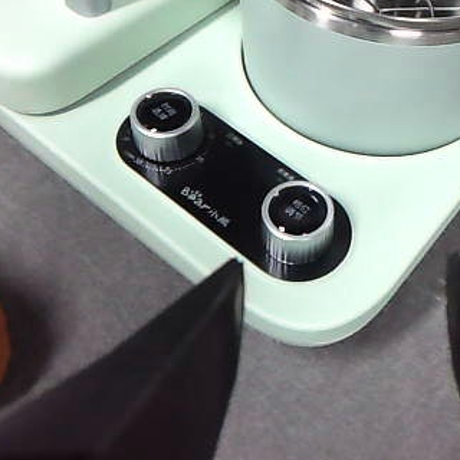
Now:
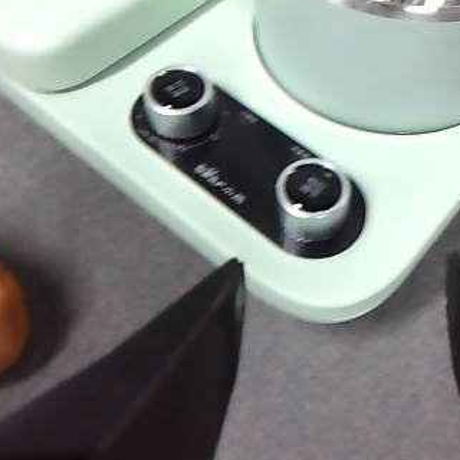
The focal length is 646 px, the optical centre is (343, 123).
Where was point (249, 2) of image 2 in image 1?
[237, 24]
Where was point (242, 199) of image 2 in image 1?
[227, 221]
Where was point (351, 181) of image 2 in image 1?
[336, 204]
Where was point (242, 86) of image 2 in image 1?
[229, 109]
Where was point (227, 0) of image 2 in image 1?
[215, 23]
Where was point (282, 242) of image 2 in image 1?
[267, 265]
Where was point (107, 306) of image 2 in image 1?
[91, 330]
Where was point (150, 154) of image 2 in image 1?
[136, 177]
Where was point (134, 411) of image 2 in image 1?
on the gripper
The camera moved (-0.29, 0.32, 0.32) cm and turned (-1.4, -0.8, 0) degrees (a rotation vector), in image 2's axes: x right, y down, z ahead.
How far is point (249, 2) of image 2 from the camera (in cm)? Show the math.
Same point in image 1: (237, 24)
Lens distortion: small
Corrected for the turn = (237, 24) rotated by (1.4, 0.8, 0) degrees = (246, 8)
Shift in y = 8 - 2 = 6 px, too small to triangulate
Depth by eye ≈ 38.6 cm
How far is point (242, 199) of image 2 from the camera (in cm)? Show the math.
Same point in image 1: (227, 221)
Lens distortion: small
Corrected for the turn = (227, 221) rotated by (1.4, 0.8, 0) degrees = (237, 205)
Shift in y = 205 - 199 = 6 px, too small to triangulate
Depth by eye ≈ 30.2 cm
